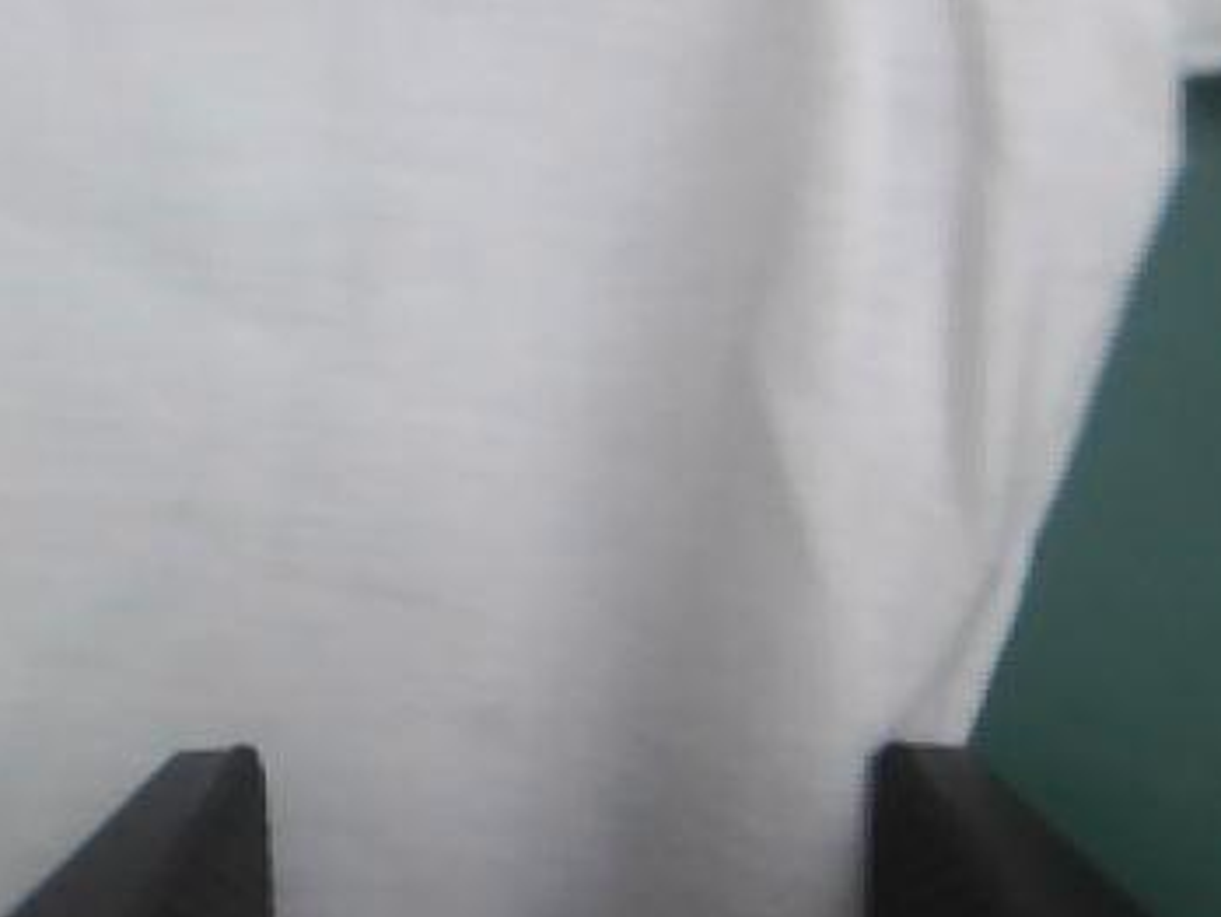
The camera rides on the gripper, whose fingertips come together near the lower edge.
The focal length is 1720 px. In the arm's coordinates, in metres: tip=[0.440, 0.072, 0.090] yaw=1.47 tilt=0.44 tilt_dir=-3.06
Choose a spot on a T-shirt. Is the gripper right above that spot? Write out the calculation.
T-shirt: pixel (302, 190)
Going straight down, the gripper lands at: (562, 861)
Offset right in the image ≈ -0.022 m
Offset up in the image ≈ 0.050 m
Image right, in the arm's axes = (cos(yaw), sin(yaw)) = (cos(1.47), sin(1.47)) = (0.101, 0.995)
Image up, in the arm's axes = (-sin(yaw), cos(yaw)) = (-0.995, 0.101)
Move = offset right × image right + offset up × image up = -0.022 × (0.101, 0.995) + 0.050 × (-0.995, 0.101) = (-0.052, -0.017) m
Goal = tip + move = (0.440, 0.072) + (-0.052, -0.017) = (0.388, 0.055) m
Length of the move = √((-0.052)² + (-0.017)²) = 0.055 m
Lined up (within 0.02 m)? 0.055 ≥ 0.02, so no
